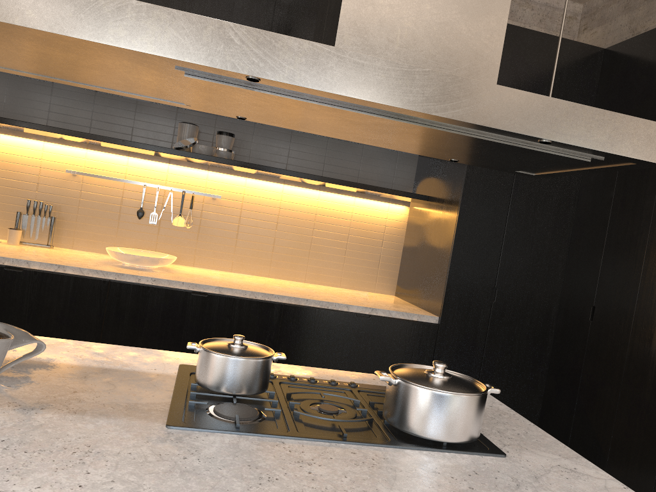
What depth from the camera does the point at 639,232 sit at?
3.45 metres

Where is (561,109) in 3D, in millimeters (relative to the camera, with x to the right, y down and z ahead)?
(507, -296, 1234)

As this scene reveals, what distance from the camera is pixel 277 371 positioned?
1830mm

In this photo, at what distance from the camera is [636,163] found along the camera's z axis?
1.33 metres

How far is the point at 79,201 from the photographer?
437 cm

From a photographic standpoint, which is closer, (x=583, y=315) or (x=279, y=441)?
(x=279, y=441)

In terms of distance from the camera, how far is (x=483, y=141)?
4.37ft

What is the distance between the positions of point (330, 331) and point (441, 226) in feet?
3.76

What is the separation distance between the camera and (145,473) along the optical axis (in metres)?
1.01

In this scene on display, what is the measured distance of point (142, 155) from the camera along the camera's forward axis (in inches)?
175

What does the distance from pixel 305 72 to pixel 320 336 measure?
281 centimetres

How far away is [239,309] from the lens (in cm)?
365

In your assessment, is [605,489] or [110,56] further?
[605,489]

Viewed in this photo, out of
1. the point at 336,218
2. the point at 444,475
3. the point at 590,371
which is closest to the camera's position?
the point at 444,475

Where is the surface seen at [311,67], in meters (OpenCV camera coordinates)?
(-0.03, -0.35, 1.12)

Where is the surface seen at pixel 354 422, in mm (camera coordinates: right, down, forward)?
(68, 454, 1462)

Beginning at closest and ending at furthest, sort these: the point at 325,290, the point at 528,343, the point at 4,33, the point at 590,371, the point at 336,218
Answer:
the point at 4,33, the point at 590,371, the point at 528,343, the point at 325,290, the point at 336,218

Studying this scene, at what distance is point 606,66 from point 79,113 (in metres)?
3.88

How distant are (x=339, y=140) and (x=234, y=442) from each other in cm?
377

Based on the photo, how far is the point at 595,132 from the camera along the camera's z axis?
125 centimetres

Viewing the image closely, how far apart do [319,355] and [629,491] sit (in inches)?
102

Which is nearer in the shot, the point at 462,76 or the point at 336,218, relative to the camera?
the point at 462,76

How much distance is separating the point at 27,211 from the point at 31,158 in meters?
0.42
